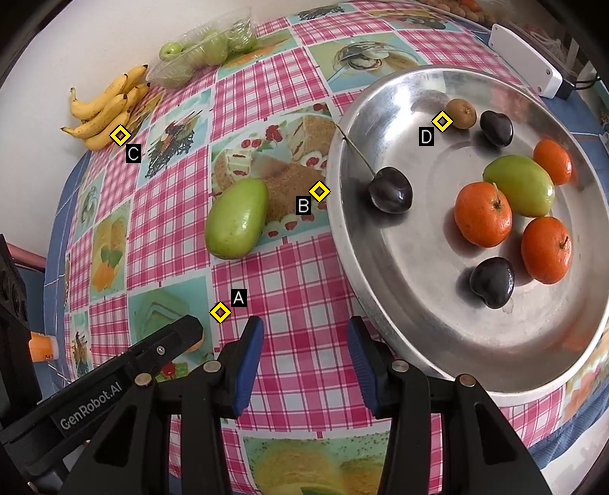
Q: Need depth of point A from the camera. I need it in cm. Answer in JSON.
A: {"result_cm": 15.4}
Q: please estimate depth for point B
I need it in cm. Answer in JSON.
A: {"result_cm": 15.6}
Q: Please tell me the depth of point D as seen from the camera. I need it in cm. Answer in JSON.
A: {"result_cm": 14.2}
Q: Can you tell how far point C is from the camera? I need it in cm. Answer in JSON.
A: {"result_cm": 31.4}
